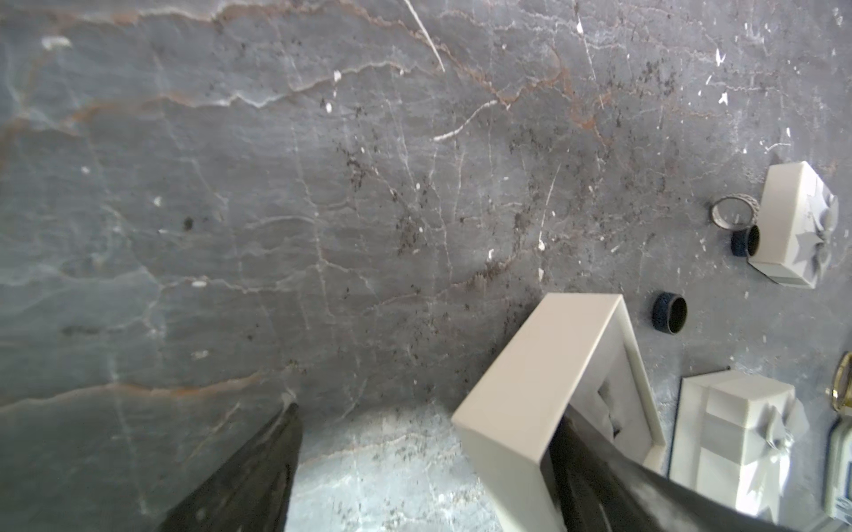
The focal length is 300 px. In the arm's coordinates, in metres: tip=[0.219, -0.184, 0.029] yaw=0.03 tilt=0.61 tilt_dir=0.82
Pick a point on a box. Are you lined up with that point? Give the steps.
Box: at (569, 359)
Going straight down, the gripper lands at: (402, 394)
Gap right in the picture ≈ 0.042 m
Gap up in the picture ≈ 0.019 m
Picture right, in the arm's axes = (cos(yaw), sin(yaw)) = (cos(0.03), sin(0.03)) = (1.000, 0.030)
Picture up, in the arm's axes = (-sin(yaw), cos(yaw)) = (-0.030, 1.000)
Move = gap right × picture right + gap up × picture up = 0.042 × (1.000, 0.030) + 0.019 × (-0.030, 1.000) = (0.041, 0.020) m
Target = tip + move = (0.219, -0.184) + (0.041, 0.020) = (0.260, -0.164) m
Distance to move = √(0.041² + 0.020²) = 0.046 m
Lined up (within 0.02 m)? 0.046 ≥ 0.02, so no
